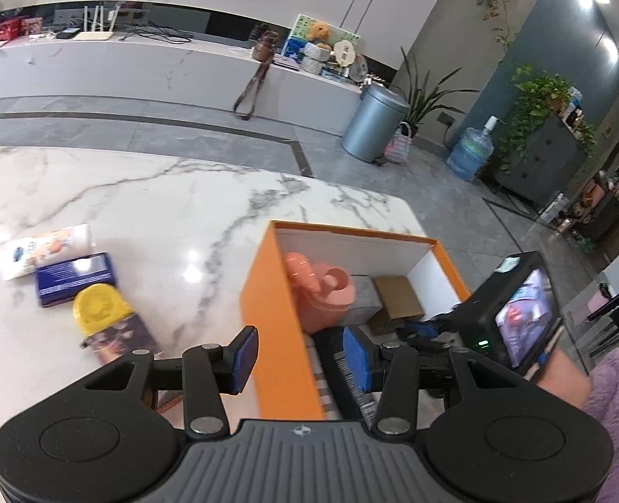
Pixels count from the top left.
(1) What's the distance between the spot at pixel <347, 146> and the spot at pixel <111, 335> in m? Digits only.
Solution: 1.68
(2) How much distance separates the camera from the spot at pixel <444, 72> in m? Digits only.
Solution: 1.85
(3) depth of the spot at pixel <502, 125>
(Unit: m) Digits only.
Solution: 2.19
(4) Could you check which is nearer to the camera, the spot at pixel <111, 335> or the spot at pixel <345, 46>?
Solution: spot at pixel <111, 335>
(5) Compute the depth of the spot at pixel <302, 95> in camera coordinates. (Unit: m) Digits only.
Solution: 1.59
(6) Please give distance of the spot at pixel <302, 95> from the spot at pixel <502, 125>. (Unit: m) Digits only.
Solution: 1.81
